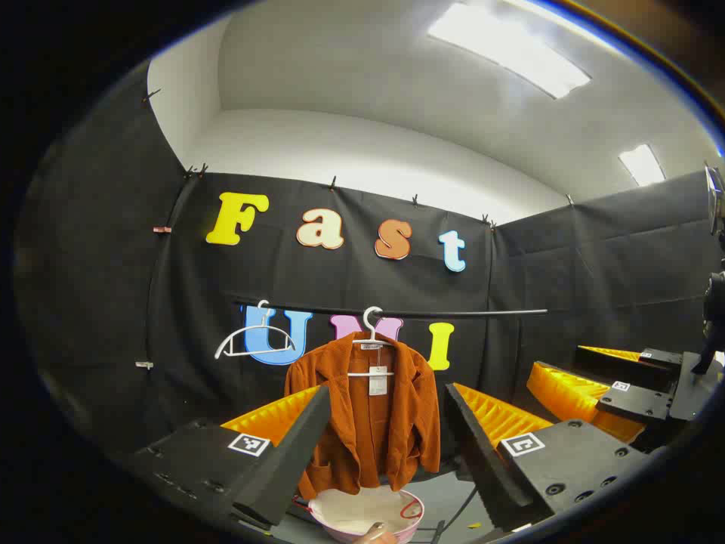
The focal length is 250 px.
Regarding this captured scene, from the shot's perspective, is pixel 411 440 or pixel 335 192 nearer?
pixel 411 440

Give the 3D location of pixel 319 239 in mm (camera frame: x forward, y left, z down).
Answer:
(1198, 221, -188)

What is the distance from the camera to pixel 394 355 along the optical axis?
588mm

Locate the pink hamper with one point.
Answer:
(367,514)

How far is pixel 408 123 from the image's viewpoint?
2.14 m

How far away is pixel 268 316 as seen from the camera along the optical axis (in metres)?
1.02

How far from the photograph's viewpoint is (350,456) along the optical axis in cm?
45.4

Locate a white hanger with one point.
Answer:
[371, 340]

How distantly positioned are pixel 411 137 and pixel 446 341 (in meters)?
2.26

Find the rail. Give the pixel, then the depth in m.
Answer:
(464, 313), 0.502 m

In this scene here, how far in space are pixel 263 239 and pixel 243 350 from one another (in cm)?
60.9

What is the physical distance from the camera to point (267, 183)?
48.72 inches

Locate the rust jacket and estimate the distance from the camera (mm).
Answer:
[364,412], 529 mm

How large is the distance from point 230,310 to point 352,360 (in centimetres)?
73.1

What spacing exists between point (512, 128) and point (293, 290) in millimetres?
2625

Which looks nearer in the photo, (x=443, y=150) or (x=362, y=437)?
(x=362, y=437)

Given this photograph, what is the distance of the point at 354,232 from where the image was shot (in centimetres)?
125.8

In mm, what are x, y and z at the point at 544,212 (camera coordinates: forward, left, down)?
(1084, -1063, -409)

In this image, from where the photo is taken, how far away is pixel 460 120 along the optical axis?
1878 millimetres

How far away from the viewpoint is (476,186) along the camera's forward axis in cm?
204.6

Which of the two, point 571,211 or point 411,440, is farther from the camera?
point 571,211
